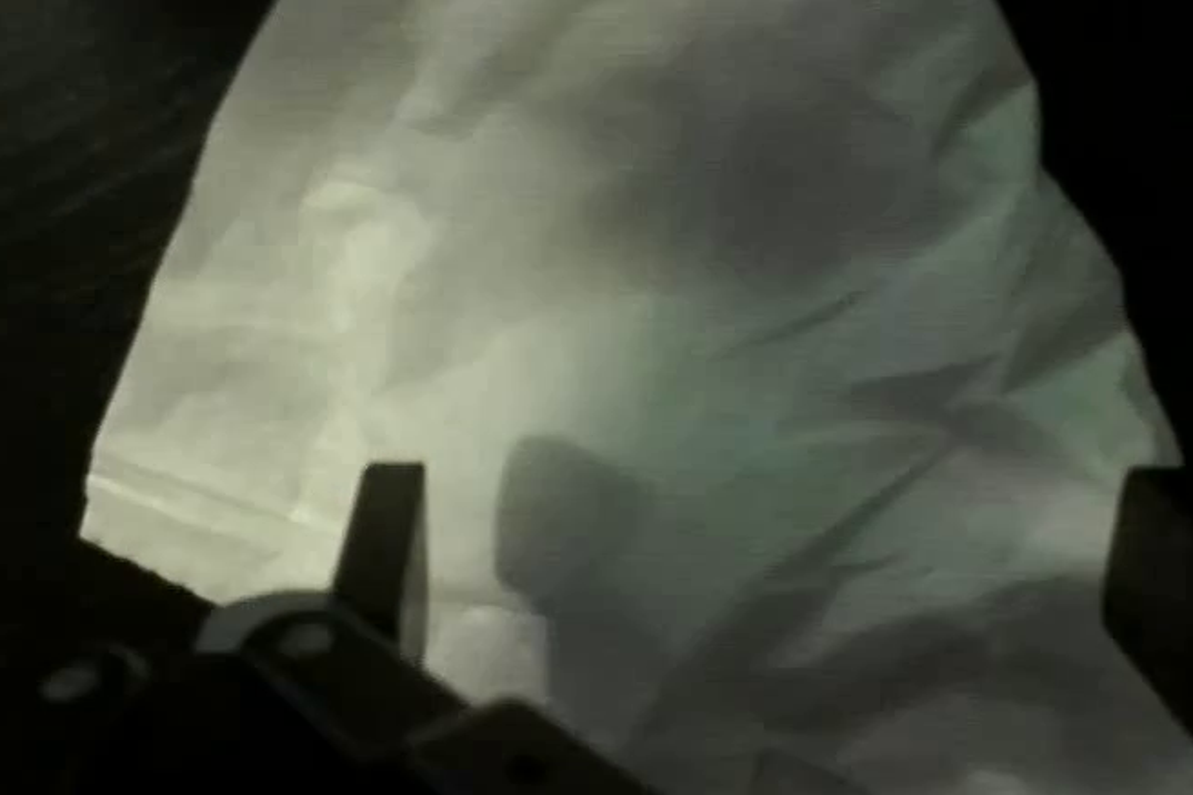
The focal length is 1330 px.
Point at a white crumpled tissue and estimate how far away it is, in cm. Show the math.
Pixel: (648, 248)
Endpoints: (165, 256), (1119, 284)
Size in pixels = sqrt((1119 - 165)**2 + (284 - 256)**2) = 954 px
Physical size ~ 12.6 cm
Depth = focal length * physical size / size in pixels = 1330 * 12.6 / 954 = 17.6 cm
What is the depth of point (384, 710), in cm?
10.5
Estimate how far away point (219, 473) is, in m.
0.196
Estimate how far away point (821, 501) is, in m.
0.177
